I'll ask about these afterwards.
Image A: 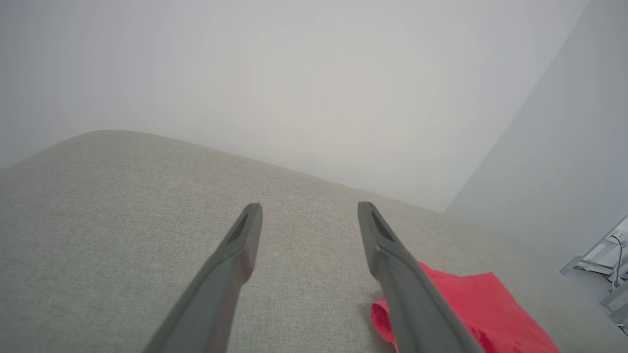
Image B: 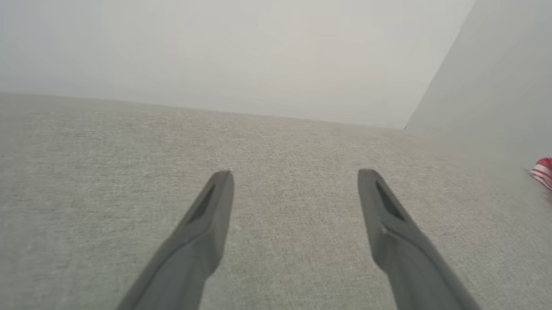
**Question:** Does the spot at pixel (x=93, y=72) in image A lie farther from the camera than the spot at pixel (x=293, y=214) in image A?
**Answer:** Yes

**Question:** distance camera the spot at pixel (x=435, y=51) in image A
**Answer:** The depth is 59.1 cm.

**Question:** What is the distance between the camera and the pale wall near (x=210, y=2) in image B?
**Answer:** Estimated at 45.7 cm.

